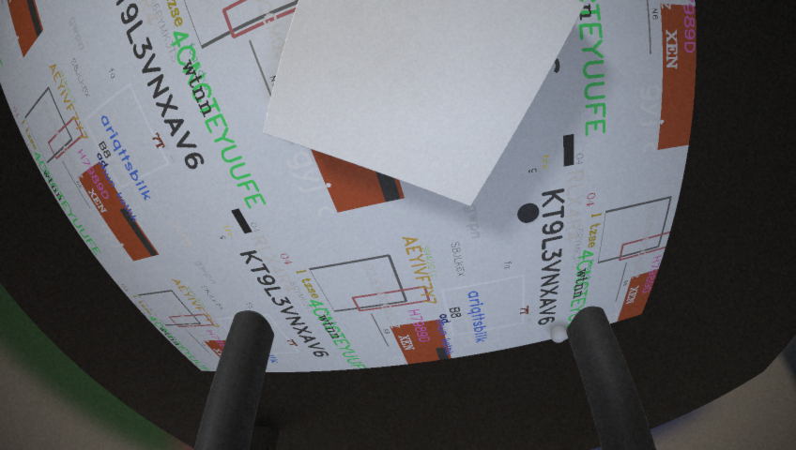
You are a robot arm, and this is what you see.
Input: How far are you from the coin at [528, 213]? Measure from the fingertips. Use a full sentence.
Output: From the fingertips, the distance to the coin at [528, 213] comes to 287 millimeters.
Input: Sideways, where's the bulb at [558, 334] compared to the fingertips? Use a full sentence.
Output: In the left-right direction, the bulb at [558, 334] is displaced from the claw by 240 millimeters right.
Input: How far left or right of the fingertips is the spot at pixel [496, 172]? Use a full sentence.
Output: The left/right gap between the gripper fingers and the spot at pixel [496, 172] measures 91 millimeters right.
